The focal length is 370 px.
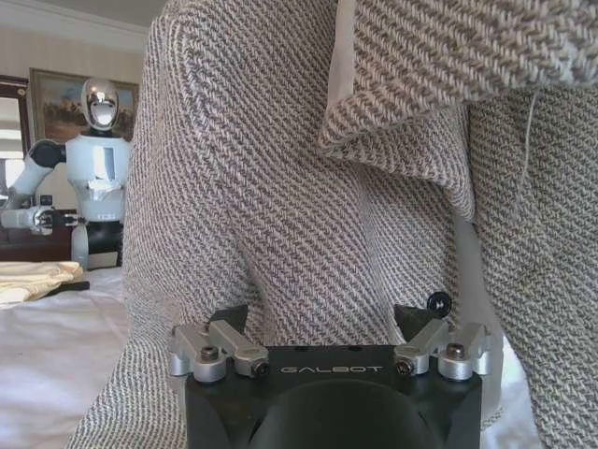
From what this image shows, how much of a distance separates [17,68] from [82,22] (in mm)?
666

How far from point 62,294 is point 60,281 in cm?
6.4

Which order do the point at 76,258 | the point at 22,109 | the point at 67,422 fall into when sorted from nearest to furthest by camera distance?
the point at 67,422
the point at 76,258
the point at 22,109

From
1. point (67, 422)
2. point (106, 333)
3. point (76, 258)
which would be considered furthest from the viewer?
point (76, 258)

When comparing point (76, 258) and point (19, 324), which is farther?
point (76, 258)

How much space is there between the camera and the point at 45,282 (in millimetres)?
1087

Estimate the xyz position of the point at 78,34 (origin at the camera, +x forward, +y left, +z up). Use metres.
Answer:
(3.081, 1.875, 1.651)

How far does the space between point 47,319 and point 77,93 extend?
2965 millimetres

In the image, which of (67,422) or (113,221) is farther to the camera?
(113,221)

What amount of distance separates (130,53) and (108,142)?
7.292 feet

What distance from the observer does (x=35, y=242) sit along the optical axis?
260.0 cm

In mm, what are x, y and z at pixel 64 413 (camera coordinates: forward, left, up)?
(430, 279, -217)

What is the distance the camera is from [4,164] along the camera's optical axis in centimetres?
280.4

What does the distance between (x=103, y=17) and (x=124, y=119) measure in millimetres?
840

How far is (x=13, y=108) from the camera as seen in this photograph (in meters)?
2.82

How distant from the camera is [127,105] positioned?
332.5 centimetres

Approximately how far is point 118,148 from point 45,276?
0.73 meters

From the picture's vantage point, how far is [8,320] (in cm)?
81.6

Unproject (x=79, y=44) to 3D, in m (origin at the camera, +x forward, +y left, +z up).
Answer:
(3.089, 1.872, 1.569)

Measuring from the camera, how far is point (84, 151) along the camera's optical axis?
5.153 ft

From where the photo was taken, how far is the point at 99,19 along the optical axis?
10.267 ft

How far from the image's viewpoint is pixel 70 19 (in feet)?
9.99
